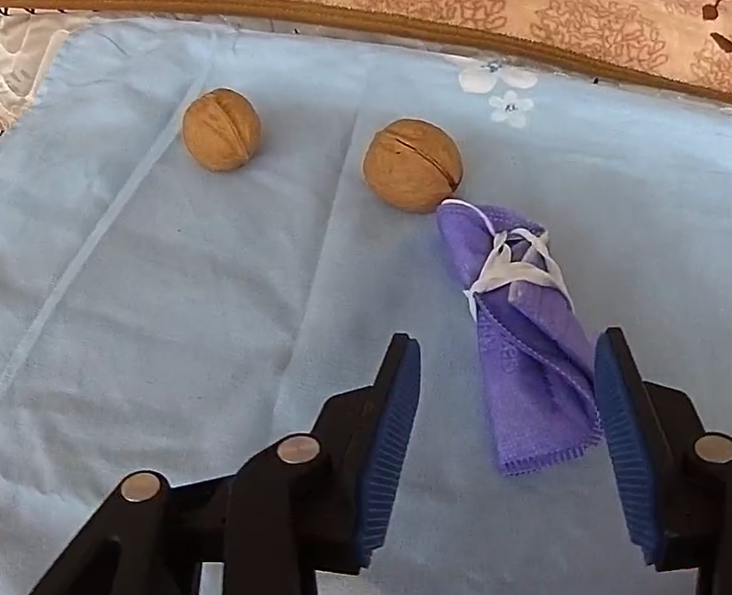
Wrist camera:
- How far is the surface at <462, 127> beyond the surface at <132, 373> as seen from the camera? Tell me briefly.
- That's about 6.7 cm.
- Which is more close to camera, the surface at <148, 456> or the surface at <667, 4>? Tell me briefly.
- The nearer one is the surface at <148, 456>.
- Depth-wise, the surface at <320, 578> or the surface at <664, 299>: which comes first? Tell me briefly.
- Looks like the surface at <320, 578>.
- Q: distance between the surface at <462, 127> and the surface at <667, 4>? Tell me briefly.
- Close to 24.6 cm.
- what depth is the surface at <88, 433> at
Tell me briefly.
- The surface at <88, 433> sits about 16.3 cm away.
